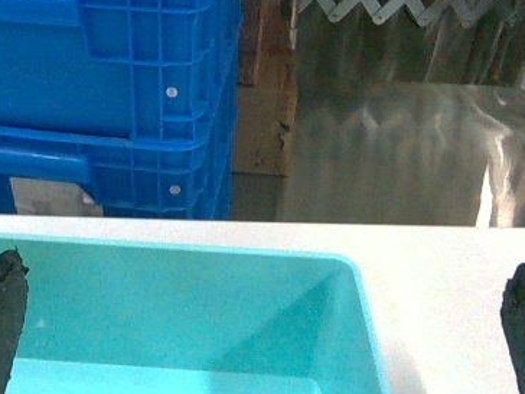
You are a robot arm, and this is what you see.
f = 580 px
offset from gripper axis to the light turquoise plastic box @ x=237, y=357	0.4 cm to the right, then 23.4 cm down.
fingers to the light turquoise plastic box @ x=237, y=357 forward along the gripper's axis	17.6 cm.
